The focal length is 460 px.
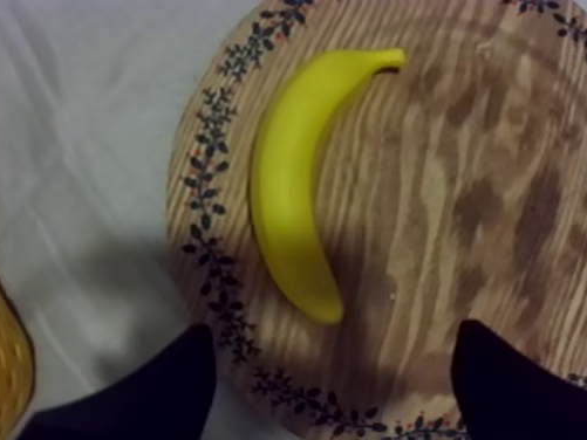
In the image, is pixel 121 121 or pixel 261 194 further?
pixel 121 121

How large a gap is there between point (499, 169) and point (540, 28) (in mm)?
100

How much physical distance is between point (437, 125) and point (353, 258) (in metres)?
0.092

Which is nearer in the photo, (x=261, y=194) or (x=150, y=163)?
(x=261, y=194)

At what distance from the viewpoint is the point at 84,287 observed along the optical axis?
28.0cm

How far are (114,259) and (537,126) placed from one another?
0.279 m

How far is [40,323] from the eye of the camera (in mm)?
283

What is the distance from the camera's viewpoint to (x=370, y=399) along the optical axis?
0.257 m

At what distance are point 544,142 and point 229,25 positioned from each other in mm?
212

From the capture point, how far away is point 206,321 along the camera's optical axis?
0.257 m

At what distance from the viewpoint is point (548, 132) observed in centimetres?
24.3

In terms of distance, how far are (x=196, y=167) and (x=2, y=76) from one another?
20.1cm

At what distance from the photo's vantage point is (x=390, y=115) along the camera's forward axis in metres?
0.256

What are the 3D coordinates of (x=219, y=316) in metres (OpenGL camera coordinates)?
(-0.043, -0.056, -0.257)

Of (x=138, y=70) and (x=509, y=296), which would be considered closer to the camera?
(x=509, y=296)

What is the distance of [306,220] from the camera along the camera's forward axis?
240 mm

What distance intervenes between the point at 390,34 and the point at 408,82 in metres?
0.033

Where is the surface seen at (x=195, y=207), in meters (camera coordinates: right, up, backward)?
(-0.057, 0.007, -0.257)

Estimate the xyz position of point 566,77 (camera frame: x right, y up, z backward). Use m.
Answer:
(0.172, 0.092, -0.240)

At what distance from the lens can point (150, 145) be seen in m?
0.277

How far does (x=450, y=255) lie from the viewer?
251 millimetres
